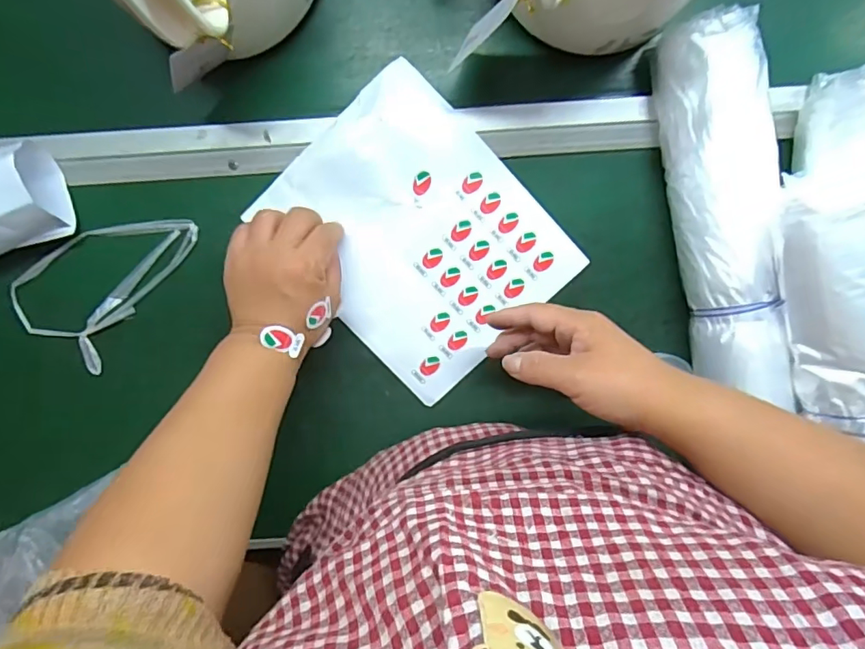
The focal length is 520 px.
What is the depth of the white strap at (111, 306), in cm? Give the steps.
Opposite edges: (194, 222), (86, 369)
True span ≈ 15.4 cm
Apparent span = √((194 - 86)² + (369 - 222)²) = 182 px
Distance = focal length × true span / apparent span = 520 × 15.4 / 182 = 44.0 cm
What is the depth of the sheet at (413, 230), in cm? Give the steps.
Opposite edges: (351, 101), (547, 301)
True span ≈ 23.5 cm
Apparent span = √((547 - 351)² + (301 - 101)²) = 280 px
Distance = focal length × true span / apparent span = 520 × 23.5 / 280 = 43.6 cm
